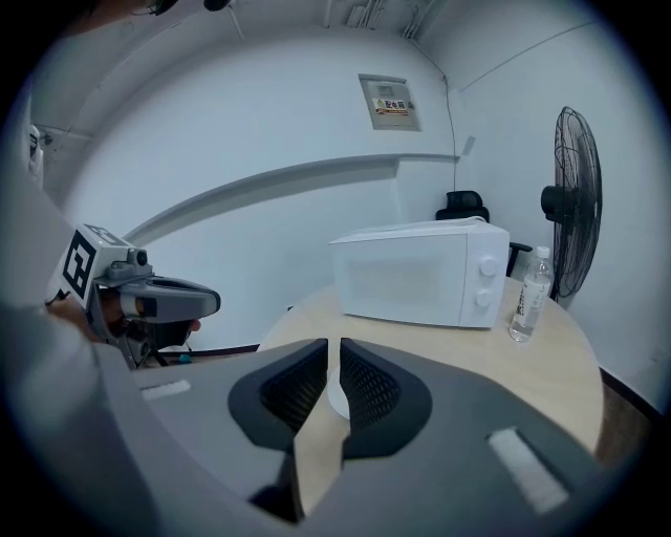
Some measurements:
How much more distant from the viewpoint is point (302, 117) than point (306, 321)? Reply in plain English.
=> The extra depth of point (302, 117) over point (306, 321) is 323 millimetres.
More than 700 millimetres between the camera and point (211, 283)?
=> yes
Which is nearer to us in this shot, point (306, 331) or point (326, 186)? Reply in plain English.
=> Between point (306, 331) and point (326, 186), the lens is nearest to point (306, 331).
